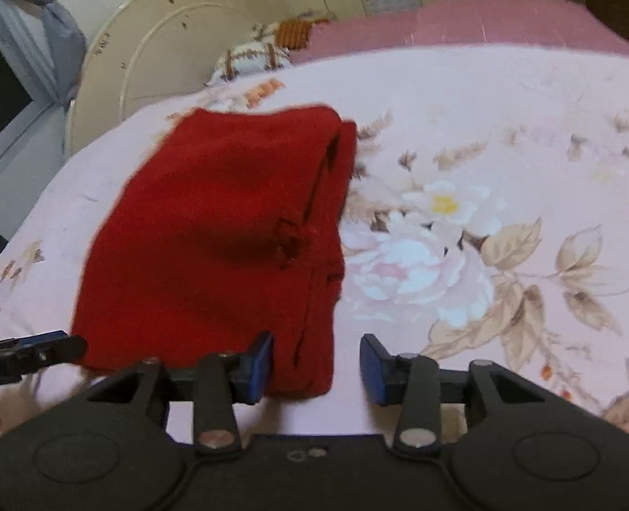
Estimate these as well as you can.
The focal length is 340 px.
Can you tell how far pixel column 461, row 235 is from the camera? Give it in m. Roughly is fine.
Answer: 0.22
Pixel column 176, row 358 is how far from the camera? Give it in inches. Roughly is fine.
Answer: 7
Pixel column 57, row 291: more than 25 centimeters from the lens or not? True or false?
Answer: true
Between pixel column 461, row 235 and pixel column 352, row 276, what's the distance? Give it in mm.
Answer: 79
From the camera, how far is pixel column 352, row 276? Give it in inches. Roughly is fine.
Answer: 9
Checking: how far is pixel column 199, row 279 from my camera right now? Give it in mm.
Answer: 211
